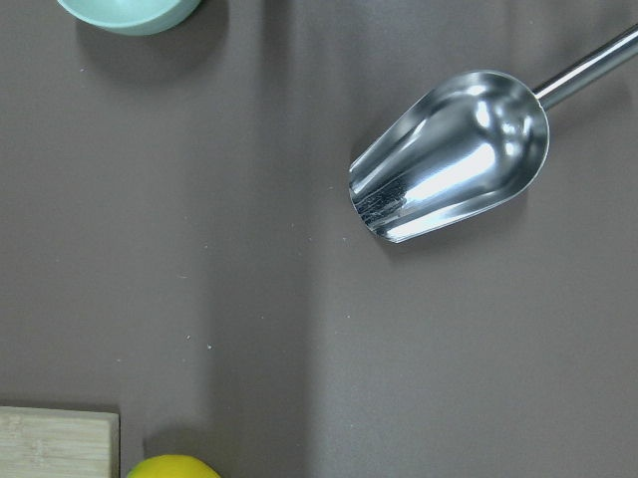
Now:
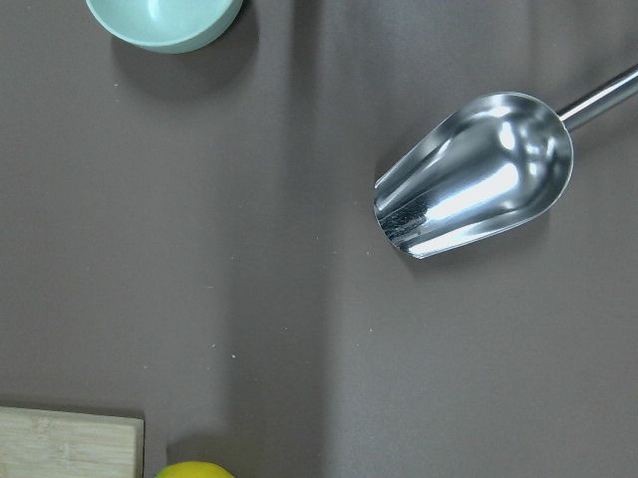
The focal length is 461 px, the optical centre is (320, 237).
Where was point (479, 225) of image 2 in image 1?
[457, 207]
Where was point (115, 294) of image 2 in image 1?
[86, 286]
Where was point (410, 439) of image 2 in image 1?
[390, 426]
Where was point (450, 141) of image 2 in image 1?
[425, 121]
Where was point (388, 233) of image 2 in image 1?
[364, 217]
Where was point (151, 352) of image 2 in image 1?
[124, 344]
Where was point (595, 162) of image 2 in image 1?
[573, 142]
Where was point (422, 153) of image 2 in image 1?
[397, 134]
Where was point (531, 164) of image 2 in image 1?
[508, 144]
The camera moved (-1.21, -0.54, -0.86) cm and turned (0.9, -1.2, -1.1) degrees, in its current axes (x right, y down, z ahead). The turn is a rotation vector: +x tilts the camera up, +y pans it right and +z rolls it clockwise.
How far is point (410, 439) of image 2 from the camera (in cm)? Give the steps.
Match in image 1: (390, 426)
Lens distortion: small
Corrected for the turn = (390, 426) rotated by (-0.9, 1.2, 1.1) degrees = (397, 437)
Shift in x = 397 − 410 = -13 px
Pixels from centre = 397 − 320 = 77 px
Depth = (focal length × move right − pixels from centre × move ahead) / shift = (461 × (-1.21) − 77 × (-0.86)) / (-13) = (-557.81 − (-66.22)) / (-13) = -491.59 / (-13) = 37.8 cm
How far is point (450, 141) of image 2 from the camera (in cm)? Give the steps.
Match in image 1: (425, 121)
Lens distortion: small
Corrected for the turn = (425, 121) rotated by (-0.9, 1.2, 1.1) degrees = (437, 130)
Shift in x = 437 − 450 = -13 px
Pixels from centre = 437 − 320 = 117 px
Depth = (focal length × move right − pixels from centre × move ahead) / shift = (461 × (-1.21) − 117 × (-0.86)) / (-13) = (-557.81 − (-100.62)) / (-13) = -457.19 / (-13) = 35.2 cm
